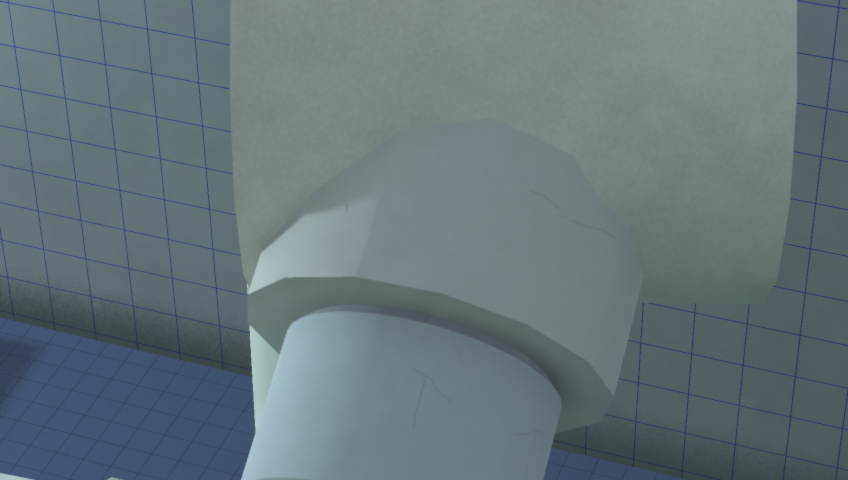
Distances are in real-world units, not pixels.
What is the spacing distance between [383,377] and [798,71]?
2.475 ft

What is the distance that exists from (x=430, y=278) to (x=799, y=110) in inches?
30.06

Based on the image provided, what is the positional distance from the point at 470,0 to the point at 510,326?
0.211ft

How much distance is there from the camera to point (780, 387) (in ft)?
4.142

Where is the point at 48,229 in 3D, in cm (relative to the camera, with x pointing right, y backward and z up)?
(-23.9, -139.9, 0.7)

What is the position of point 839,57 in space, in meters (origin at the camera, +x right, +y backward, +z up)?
(0.213, -1.125, 0.094)

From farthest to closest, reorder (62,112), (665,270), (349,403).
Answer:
(62,112), (665,270), (349,403)

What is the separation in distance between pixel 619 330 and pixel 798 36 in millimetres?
711

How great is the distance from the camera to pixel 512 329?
424mm

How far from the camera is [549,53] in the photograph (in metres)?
0.428

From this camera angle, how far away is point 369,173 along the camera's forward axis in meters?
0.431

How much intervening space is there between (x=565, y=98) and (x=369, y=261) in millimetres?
50

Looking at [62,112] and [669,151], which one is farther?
[62,112]

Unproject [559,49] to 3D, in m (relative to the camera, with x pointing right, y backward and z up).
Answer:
(0.026, -0.428, 0.037)

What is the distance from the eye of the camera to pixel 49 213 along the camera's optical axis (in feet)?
4.562

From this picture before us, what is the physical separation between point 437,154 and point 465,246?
2.0 cm

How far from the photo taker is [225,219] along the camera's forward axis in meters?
1.340

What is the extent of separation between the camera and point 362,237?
1.391ft

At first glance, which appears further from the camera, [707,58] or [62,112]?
[62,112]

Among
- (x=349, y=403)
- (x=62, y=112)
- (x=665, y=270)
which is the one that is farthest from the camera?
(x=62, y=112)

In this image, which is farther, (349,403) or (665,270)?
(665,270)

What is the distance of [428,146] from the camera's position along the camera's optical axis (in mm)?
430

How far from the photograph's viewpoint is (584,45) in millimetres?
428
